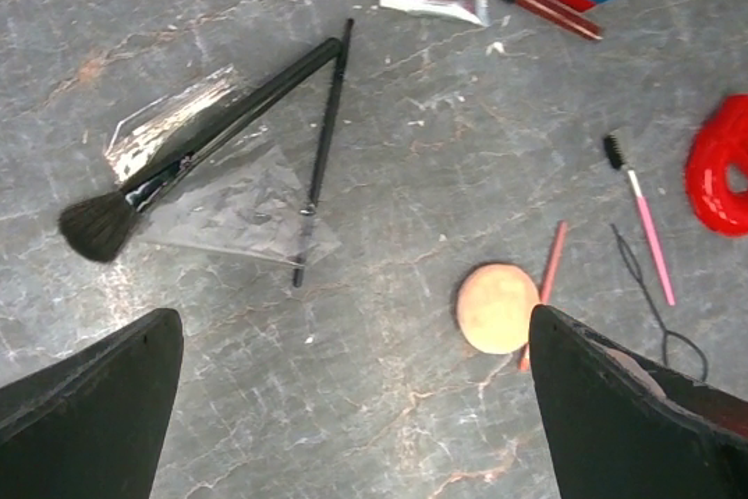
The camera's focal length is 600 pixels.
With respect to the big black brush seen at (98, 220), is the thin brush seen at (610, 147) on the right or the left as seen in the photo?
Right.

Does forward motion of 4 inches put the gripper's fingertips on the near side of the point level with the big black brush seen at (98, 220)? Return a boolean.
True

